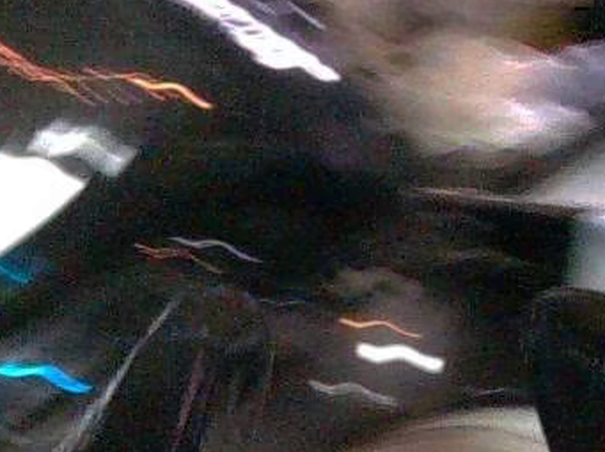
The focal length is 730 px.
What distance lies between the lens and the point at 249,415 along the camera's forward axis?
9.0cm

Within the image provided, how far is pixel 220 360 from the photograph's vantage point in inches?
3.13

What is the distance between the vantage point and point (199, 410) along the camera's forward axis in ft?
0.233

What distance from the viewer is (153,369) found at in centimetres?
7.7

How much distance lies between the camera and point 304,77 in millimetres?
391

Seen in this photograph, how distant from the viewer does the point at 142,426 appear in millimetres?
68

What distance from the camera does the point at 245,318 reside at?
9.0cm

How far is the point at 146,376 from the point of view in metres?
0.075
